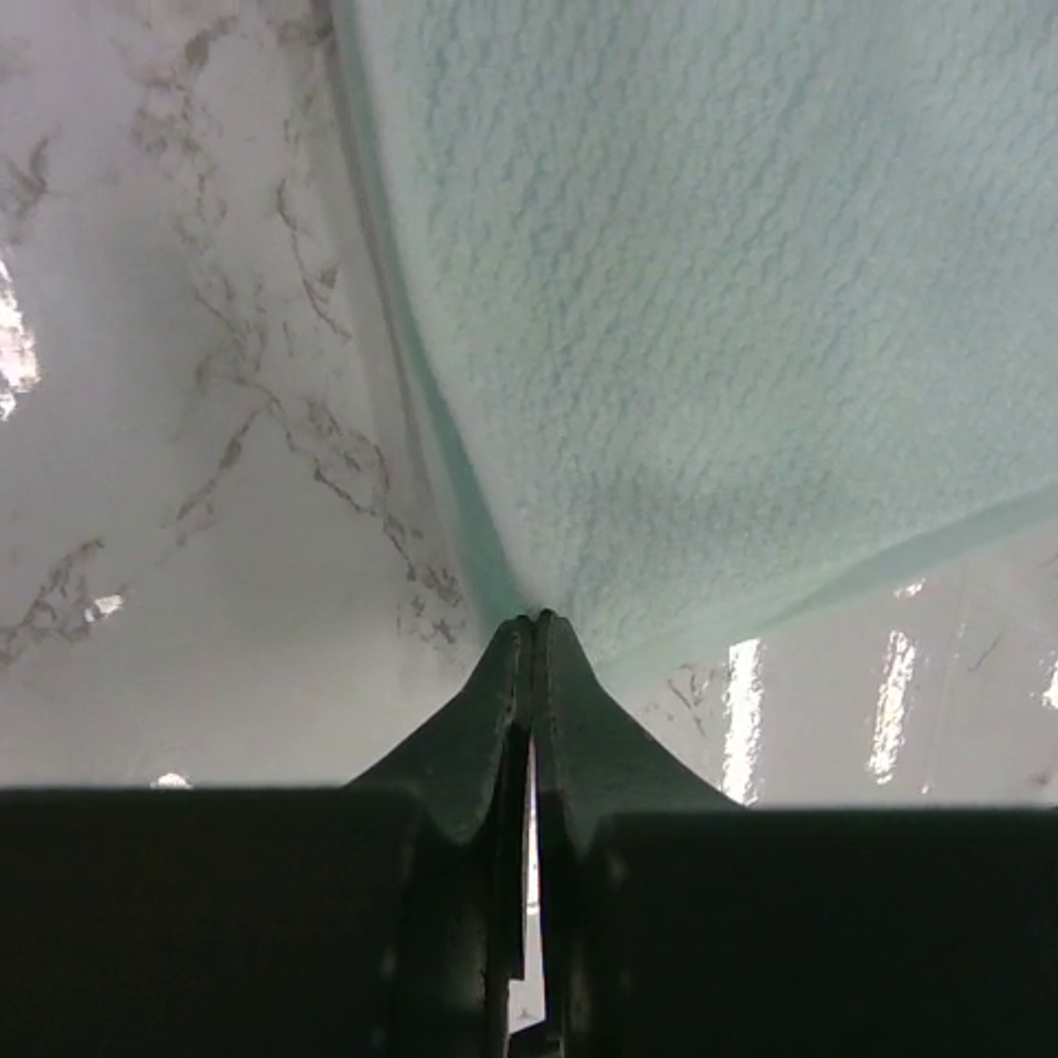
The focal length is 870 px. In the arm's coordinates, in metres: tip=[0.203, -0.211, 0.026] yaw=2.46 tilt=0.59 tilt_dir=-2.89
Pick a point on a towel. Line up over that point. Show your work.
Towel: pixel (790, 298)
Where the gripper would land: (500, 596)
Gap right in the image ≈ 0.056 m
Gap up in the image ≈ 0.053 m
Image right, in the arm's axes = (cos(yaw), sin(yaw)) = (cos(2.46), sin(2.46)) = (-0.777, 0.630)
Image up, in the arm's axes = (-sin(yaw), cos(yaw)) = (-0.630, -0.777)
Move = gap right * image right + gap up * image up = 0.056 * (-0.777, 0.630) + 0.053 * (-0.630, -0.777) = (-0.077, -0.006) m
Goal = tip + move = (0.203, -0.211) + (-0.077, -0.006) = (0.126, -0.217) m
Distance to move = sqrt((-0.077)^2 + (-0.006)^2) = 0.077 m
Lined up to begin with (within 0.02 m)? 0.077 >= 0.02, so no
